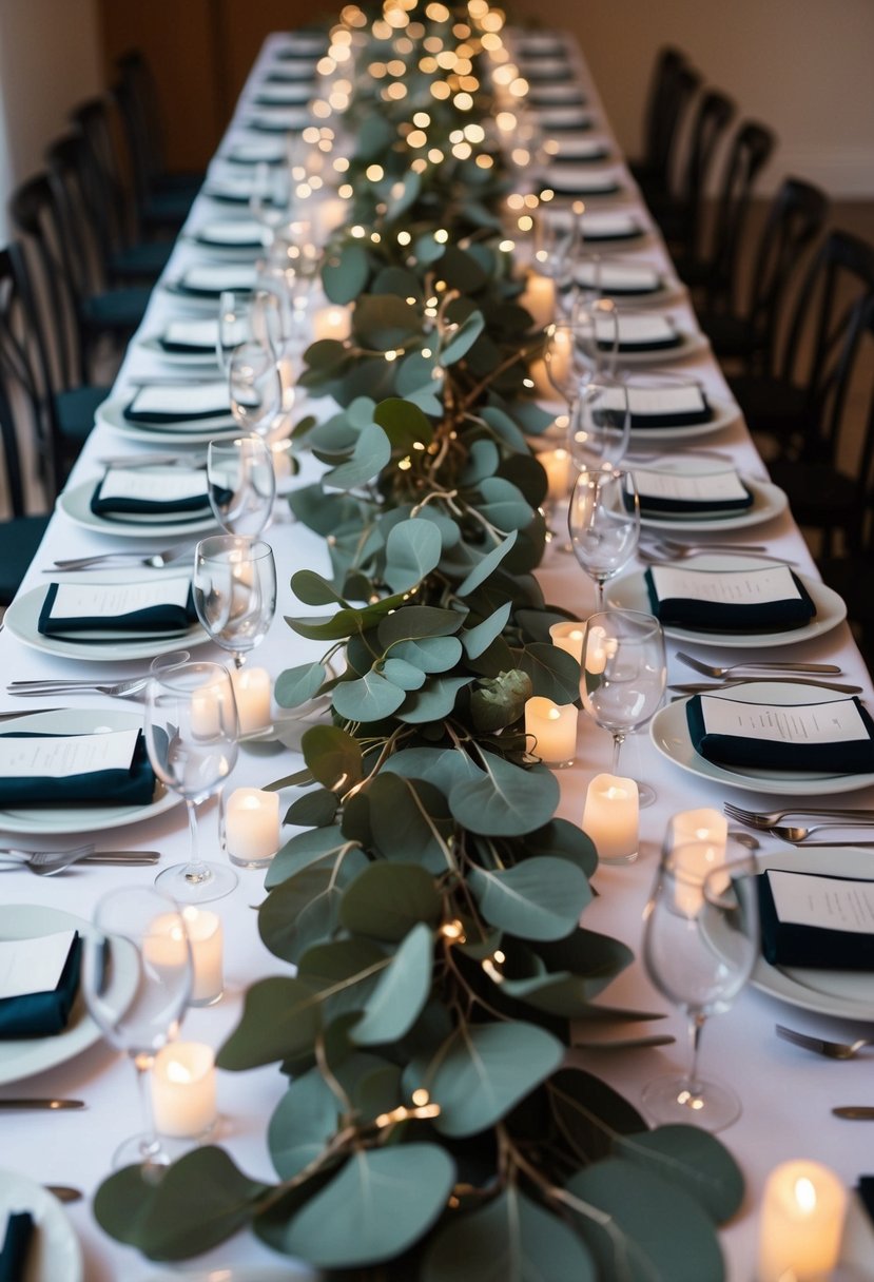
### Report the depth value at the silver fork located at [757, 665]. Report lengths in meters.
The depth of the silver fork located at [757, 665] is 2.4 metres.

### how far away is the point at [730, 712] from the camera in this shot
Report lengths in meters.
As far as I can tell, the point at [730, 712] is 2.2 metres from the camera.

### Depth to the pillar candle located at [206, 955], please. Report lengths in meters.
Measured from the camera, the pillar candle located at [206, 955] is 1.9 metres away.

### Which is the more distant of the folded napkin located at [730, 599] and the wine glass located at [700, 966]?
Seen from the camera, of the folded napkin located at [730, 599] and the wine glass located at [700, 966] the further one is the folded napkin.

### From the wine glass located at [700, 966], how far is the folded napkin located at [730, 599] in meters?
Taking depth into account, the wine glass located at [700, 966] and the folded napkin located at [730, 599] are 0.8 metres apart.

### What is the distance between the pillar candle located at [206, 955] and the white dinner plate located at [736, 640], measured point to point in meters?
The pillar candle located at [206, 955] and the white dinner plate located at [736, 640] are 0.8 metres apart.

